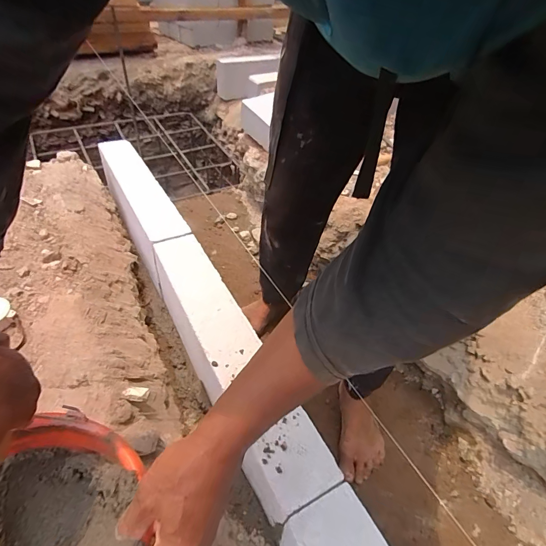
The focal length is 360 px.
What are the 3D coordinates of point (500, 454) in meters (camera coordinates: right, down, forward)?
(0.448, 0.359, 0.709)

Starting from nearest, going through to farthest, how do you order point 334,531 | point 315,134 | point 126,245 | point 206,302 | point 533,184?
point 533,184
point 334,531
point 315,134
point 206,302
point 126,245

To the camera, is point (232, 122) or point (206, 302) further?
point (232, 122)

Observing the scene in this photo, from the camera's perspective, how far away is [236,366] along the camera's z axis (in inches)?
23.74

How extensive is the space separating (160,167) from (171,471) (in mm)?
2116

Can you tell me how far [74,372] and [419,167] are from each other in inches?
23.96

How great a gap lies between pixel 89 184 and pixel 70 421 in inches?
32.27

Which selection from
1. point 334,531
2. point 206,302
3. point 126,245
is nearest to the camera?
point 334,531

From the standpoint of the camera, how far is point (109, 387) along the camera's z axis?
1.982ft

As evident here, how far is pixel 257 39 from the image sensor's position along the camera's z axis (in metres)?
2.09

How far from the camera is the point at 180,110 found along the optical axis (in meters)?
2.00

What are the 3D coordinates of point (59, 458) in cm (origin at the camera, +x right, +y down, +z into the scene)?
(-23.7, 20.6, 39.9)

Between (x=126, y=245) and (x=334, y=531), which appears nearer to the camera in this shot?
(x=334, y=531)

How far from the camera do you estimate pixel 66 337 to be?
2.104 ft

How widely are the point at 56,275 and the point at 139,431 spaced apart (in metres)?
0.39

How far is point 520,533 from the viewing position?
0.63 meters

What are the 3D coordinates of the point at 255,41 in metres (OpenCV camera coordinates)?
(-0.102, -1.346, 2.090)

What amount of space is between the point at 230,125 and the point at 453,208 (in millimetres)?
1869

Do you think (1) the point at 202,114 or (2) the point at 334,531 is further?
(1) the point at 202,114

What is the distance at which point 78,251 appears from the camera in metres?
0.80

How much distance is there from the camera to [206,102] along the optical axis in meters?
2.00

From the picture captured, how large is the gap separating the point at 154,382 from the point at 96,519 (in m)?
0.30

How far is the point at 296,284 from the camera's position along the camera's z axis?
83.0cm
